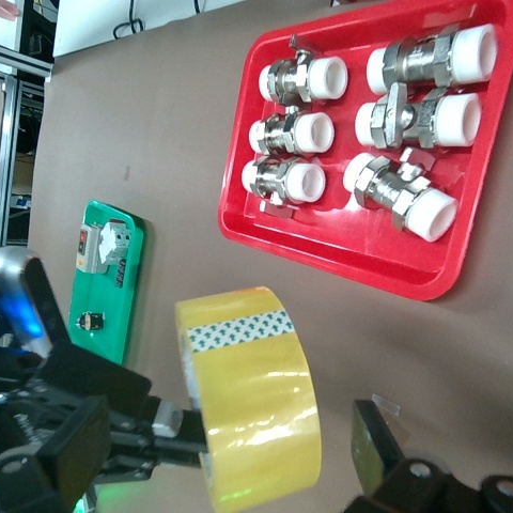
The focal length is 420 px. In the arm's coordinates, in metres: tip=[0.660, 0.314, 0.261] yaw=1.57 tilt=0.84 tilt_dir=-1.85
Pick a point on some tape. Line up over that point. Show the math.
Tape: at (249, 382)
Where the gripper would land: (479, 345)
Error right in the picture ~ -0.029 m
Error up in the picture ~ 0.001 m
Picture right, in the arm's axes = (cos(yaw), sin(yaw)) = (cos(1.57), sin(1.57)) = (0.001, 1.000)
Picture up, in the arm's axes = (-sin(yaw), cos(yaw)) = (-1.000, 0.001)
Move = error right * picture right + error up * picture up = -0.029 * (0.001, 1.000) + 0.001 * (-1.000, 0.001) = (-0.001, -0.029) m
Goal = tip + move = (0.660, 0.314) + (-0.001, -0.029) = (0.659, 0.285) m
Length of the move = sqrt((-0.001)**2 + (-0.029)**2) = 0.029 m
Already lined up (within 0.02 m)? 0.029 >= 0.02, so no
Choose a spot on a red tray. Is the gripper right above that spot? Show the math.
Red tray: at (339, 237)
Where the gripper would land: (479, 345)
Error right in the picture ~ -0.137 m
Error up in the picture ~ 0.106 m
Picture right, in the arm's axes = (cos(yaw), sin(yaw)) = (cos(1.57), sin(1.57)) = (0.001, 1.000)
Picture up, in the arm's axes = (-sin(yaw), cos(yaw)) = (-1.000, 0.001)
Move = error right * picture right + error up * picture up = -0.137 * (0.001, 1.000) + 0.106 * (-1.000, 0.001) = (-0.106, -0.137) m
Goal = tip + move = (0.660, 0.314) + (-0.106, -0.137) = (0.554, 0.177) m
Length of the move = sqrt((-0.106)**2 + (-0.137)**2) = 0.173 m
Lined up (within 0.02 m)? 0.173 >= 0.02, so no
